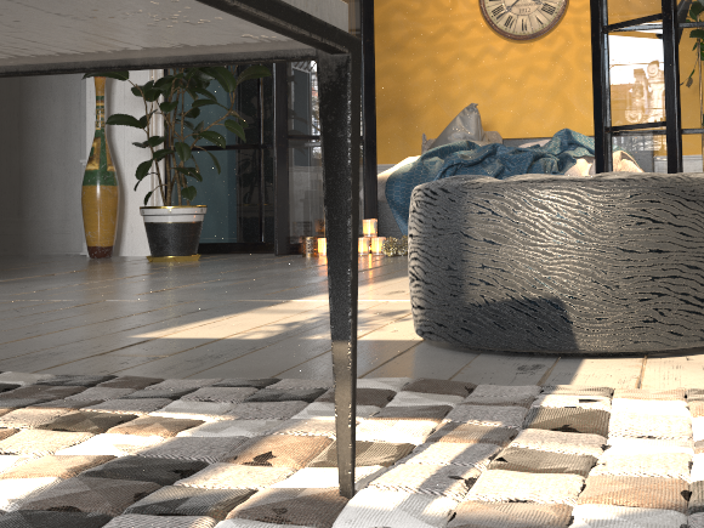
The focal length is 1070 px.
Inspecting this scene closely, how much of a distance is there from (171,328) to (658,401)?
1.51m

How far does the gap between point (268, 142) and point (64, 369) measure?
4387 millimetres

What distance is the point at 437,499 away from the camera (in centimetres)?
105

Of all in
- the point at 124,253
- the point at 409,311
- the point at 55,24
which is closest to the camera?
the point at 55,24

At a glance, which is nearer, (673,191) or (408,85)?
(673,191)

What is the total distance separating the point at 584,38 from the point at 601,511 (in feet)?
25.7

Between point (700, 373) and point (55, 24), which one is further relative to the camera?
point (700, 373)

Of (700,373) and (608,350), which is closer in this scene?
(700,373)

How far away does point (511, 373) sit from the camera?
6.17 ft

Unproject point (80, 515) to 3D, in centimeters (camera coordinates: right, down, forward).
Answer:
(-25, 23, 105)

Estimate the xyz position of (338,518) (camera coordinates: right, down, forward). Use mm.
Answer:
(-11, 229, 1011)

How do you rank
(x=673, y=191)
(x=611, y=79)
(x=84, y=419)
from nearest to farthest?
1. (x=84, y=419)
2. (x=673, y=191)
3. (x=611, y=79)

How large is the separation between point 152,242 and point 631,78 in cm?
269

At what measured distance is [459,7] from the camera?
8.66m

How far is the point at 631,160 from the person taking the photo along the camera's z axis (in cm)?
560

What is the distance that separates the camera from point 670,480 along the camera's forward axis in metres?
1.08

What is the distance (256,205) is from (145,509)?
5.43 metres

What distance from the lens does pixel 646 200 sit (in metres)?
1.95

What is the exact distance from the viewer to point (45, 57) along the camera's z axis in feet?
3.57

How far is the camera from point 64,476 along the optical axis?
1188mm

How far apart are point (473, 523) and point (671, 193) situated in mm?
1164

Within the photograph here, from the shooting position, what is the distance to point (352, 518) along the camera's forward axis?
100 cm

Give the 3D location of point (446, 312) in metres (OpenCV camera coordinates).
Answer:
(0.19, 0.09, 2.12)
